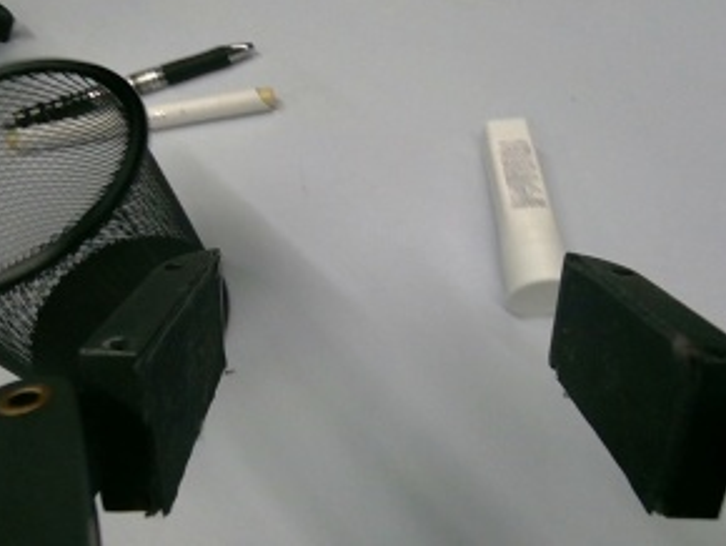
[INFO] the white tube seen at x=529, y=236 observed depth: 20.4 centimetres
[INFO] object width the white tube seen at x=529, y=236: 2.0 centimetres
